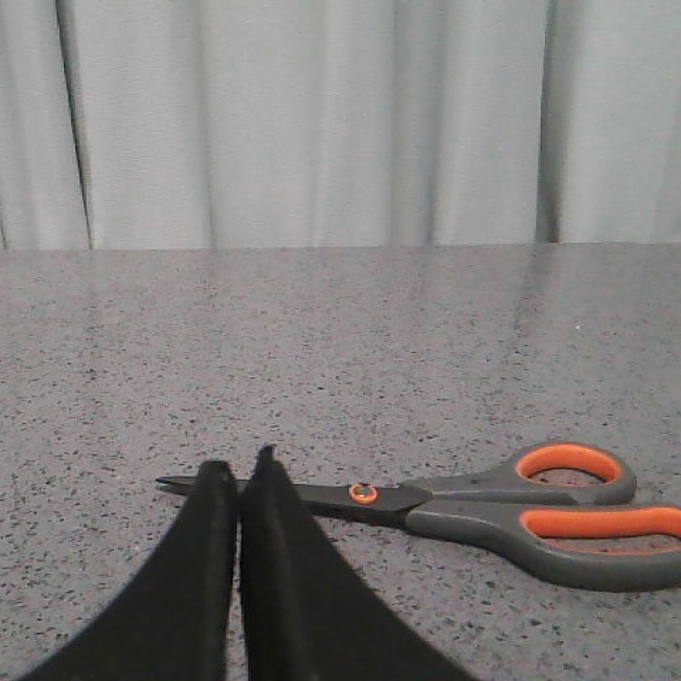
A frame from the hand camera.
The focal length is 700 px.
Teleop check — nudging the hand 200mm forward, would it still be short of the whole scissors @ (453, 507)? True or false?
False
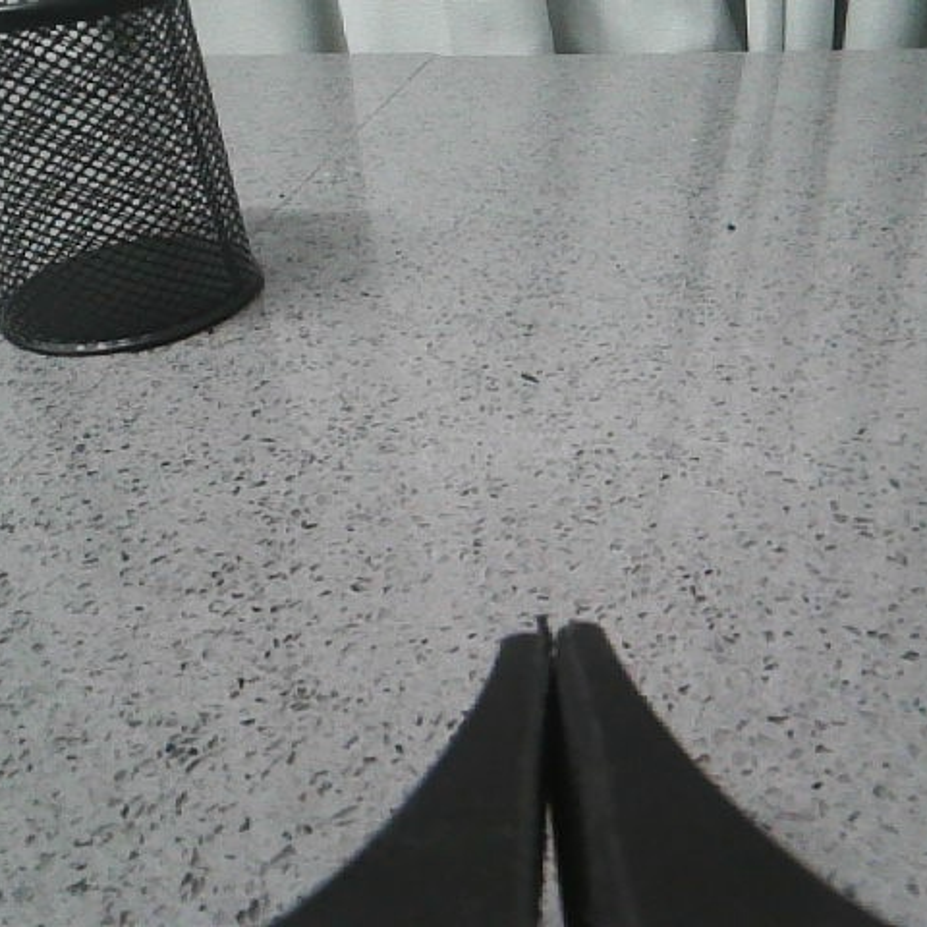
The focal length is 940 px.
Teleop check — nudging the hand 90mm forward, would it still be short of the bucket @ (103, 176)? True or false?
True
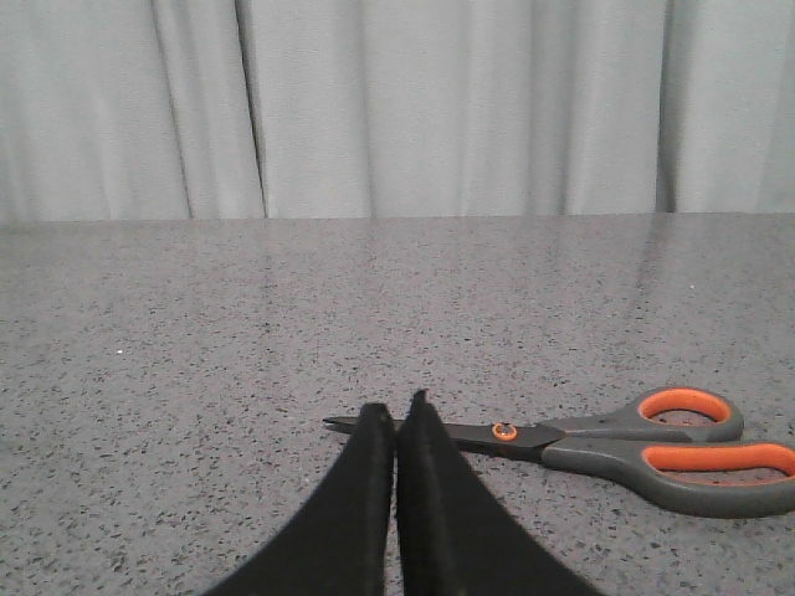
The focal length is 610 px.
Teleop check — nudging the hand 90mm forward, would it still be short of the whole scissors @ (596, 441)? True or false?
True
